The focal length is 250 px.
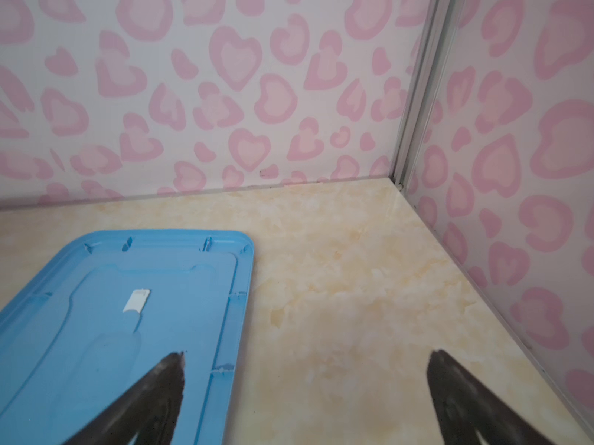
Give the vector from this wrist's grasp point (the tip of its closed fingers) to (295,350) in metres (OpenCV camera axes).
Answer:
(-0.004, 0.067, 0.152)

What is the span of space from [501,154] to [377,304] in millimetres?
240

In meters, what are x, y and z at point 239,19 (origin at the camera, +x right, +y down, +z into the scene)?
(-0.078, -0.260, 0.344)

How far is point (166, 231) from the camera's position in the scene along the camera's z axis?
34.9cm

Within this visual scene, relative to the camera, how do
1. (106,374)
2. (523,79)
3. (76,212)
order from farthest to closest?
(76,212)
(523,79)
(106,374)

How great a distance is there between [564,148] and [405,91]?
248 mm

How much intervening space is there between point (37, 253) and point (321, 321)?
384mm

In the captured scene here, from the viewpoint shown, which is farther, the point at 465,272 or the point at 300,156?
the point at 300,156

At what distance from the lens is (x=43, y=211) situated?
410 millimetres

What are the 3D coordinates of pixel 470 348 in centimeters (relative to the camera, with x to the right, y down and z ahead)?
(17.4, 11.8, 24.3)

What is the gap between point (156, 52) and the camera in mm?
353

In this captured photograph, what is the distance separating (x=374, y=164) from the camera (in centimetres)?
50.5

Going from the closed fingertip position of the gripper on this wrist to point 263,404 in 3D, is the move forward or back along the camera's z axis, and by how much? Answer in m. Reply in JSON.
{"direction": "forward", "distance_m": 0.119}

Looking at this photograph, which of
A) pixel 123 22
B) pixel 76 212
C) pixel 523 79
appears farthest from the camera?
pixel 76 212

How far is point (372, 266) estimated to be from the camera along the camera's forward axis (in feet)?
1.051

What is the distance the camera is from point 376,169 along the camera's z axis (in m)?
0.511

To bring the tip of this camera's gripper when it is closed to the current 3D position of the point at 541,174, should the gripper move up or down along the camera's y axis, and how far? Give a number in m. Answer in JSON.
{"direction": "up", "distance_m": 0.100}

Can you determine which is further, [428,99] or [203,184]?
[203,184]

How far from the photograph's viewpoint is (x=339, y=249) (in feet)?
1.125

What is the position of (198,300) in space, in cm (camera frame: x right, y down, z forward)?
(-10.9, 8.1, 28.1)

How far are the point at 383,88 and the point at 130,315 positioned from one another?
1.542 feet

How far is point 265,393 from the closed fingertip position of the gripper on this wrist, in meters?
0.157

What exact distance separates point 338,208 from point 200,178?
26.0cm

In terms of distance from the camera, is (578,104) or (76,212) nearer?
(578,104)

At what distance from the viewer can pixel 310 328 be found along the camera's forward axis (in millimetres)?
262

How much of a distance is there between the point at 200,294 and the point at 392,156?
420mm

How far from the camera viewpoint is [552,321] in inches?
10.42
